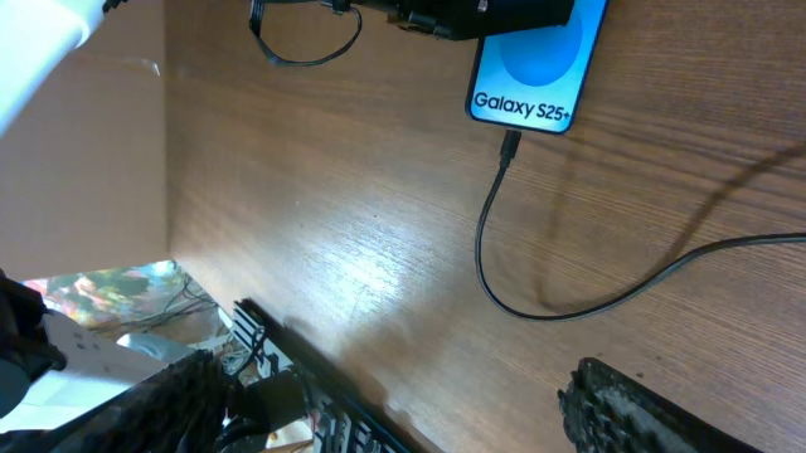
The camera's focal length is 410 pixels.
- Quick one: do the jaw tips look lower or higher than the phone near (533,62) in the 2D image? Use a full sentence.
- The jaw tips are lower in the 2D image.
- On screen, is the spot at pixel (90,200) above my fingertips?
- Yes.
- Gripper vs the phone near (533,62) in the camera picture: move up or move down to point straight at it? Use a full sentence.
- Going by the hand-eye camera, the hand must shift toward the phone near (533,62) up.
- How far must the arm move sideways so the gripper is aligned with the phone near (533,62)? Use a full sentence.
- The lateral offset of the phone near (533,62) from the gripper fingertips is 3.6 inches to the right.
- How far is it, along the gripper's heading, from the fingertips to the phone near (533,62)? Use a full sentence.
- The axial distance from the jaws to the phone near (533,62) is 9.0 inches.
